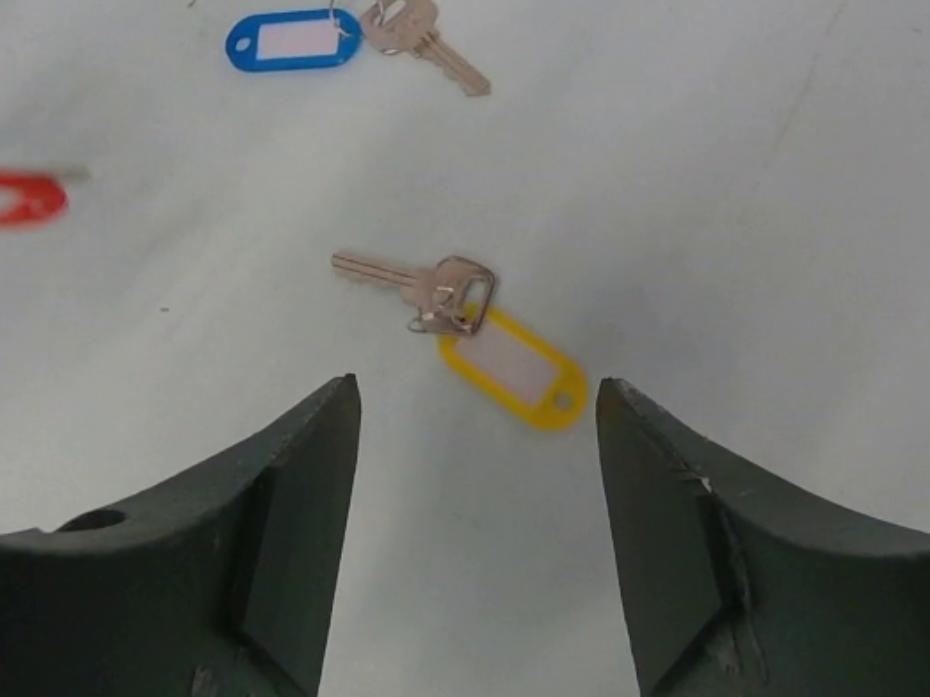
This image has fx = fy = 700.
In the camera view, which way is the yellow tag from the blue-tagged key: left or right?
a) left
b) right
b
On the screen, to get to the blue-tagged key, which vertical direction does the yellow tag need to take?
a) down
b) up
b
